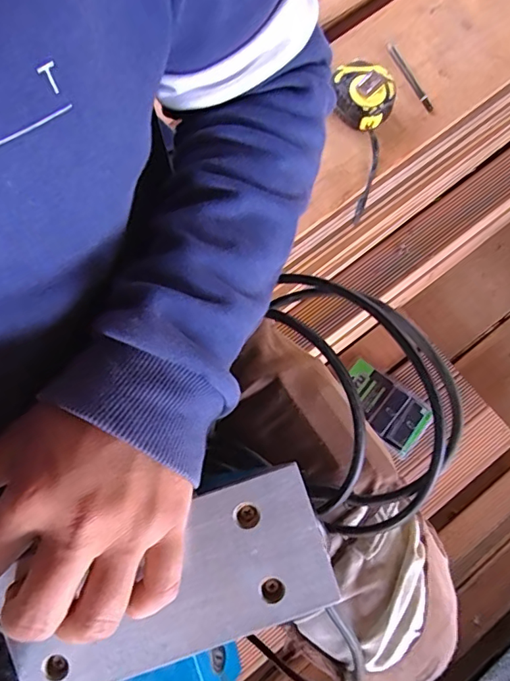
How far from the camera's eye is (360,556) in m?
0.335

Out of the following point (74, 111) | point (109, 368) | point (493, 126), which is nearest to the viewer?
point (74, 111)

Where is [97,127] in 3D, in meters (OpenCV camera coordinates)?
(-0.066, -0.089, 0.213)

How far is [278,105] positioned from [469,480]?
74.9 centimetres

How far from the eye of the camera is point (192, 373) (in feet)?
0.808

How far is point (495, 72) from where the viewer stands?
2.236 feet

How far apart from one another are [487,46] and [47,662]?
2.720 ft

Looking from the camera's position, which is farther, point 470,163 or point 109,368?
point 470,163

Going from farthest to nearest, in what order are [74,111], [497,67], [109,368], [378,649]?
1. [497,67]
2. [378,649]
3. [109,368]
4. [74,111]

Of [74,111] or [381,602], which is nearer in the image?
[74,111]

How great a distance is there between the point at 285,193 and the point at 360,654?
299 millimetres

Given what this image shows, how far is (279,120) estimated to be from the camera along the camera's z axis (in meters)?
0.303

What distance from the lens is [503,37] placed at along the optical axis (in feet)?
2.266

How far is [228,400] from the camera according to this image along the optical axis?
270 millimetres

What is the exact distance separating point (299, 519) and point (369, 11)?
74.4 cm

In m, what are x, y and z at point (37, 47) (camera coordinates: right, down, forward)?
(-0.078, -0.104, 0.183)

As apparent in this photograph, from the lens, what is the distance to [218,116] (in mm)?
305

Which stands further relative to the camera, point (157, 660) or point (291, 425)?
point (291, 425)

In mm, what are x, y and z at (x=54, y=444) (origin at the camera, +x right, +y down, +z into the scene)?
(-87, 46, 219)

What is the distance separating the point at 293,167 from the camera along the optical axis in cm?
31.2

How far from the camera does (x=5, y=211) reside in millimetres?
206

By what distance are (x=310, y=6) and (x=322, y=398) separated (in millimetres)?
249

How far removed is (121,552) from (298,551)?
0.091 metres
